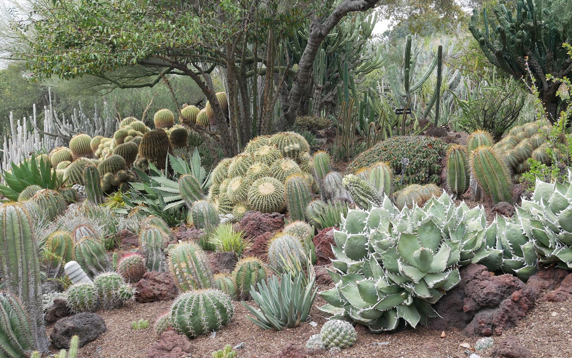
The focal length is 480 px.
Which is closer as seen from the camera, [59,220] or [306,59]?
[59,220]

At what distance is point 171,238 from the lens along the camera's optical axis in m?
5.93

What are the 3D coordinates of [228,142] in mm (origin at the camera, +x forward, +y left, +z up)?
(9797, 1180, 743)

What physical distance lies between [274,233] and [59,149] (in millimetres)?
9954

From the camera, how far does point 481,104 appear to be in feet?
28.6

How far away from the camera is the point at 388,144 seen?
22.4ft

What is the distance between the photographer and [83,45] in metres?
8.21

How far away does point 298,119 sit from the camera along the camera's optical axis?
11.3 m

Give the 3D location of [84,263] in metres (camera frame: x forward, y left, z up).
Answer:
(4.82, 2.02, -0.84)

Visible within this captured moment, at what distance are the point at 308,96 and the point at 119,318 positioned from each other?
9.49 meters

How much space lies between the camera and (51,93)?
23219 millimetres

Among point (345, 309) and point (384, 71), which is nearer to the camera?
point (345, 309)

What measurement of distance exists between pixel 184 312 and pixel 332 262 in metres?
1.10

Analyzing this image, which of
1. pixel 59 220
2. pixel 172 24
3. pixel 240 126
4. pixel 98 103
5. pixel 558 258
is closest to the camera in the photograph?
pixel 558 258

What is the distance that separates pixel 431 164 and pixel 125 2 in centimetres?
576

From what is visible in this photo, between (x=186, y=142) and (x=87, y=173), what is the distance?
9.59 feet

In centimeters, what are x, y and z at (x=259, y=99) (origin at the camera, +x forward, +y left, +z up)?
(1162, 64, 192)

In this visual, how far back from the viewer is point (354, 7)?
7.89 m

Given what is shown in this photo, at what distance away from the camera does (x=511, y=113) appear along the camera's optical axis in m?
8.78

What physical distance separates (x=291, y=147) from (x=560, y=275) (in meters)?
5.14

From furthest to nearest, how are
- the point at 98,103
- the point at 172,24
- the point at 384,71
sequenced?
the point at 384,71
the point at 98,103
the point at 172,24

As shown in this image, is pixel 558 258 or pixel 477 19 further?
pixel 477 19

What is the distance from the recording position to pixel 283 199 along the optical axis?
6.57 meters
